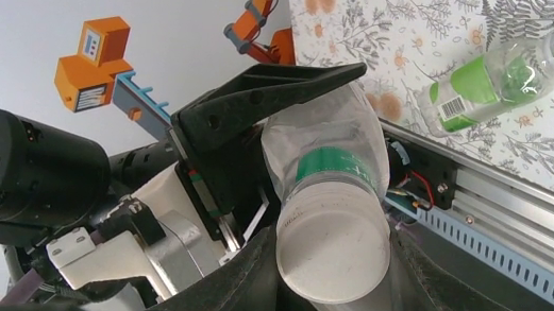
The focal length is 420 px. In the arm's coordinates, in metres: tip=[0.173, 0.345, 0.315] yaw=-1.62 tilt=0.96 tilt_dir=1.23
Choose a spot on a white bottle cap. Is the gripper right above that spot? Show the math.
White bottle cap: at (332, 226)
Where the gripper would land: (335, 236)
Offset right in the image ≈ 0.006 m
Offset up in the image ≈ 0.012 m
Image right, in the arm's axes = (cos(yaw), sin(yaw)) = (cos(-1.62), sin(-1.62)) = (-0.049, -0.999)
Image up, in the arm's axes = (-sin(yaw), cos(yaw)) = (0.999, -0.049)
Move = offset right · image right + offset up · image up = 0.006 · (-0.049, -0.999) + 0.012 · (0.999, -0.049) = (0.012, -0.007) m
Goal = tip + move = (0.173, 0.345) + (0.012, -0.007) = (0.185, 0.338) m
Distance to move = √(0.012² + (-0.007)²) = 0.014 m
Lined up (within 0.02 m)? 0.014 < 0.02, so yes
